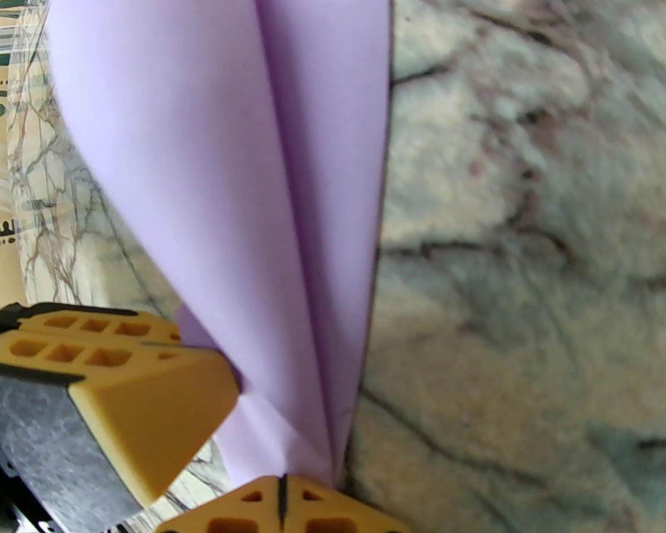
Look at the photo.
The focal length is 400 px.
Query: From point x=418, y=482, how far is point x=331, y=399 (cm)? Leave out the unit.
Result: 2.6
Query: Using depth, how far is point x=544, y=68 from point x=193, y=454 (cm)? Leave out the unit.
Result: 10.2
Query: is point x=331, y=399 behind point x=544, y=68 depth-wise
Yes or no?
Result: Yes.
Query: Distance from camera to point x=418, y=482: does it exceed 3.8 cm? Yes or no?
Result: Yes.
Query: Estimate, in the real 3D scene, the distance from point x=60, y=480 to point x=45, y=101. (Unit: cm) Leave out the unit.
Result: 24.5
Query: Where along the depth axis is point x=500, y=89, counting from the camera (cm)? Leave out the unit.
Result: 4.6
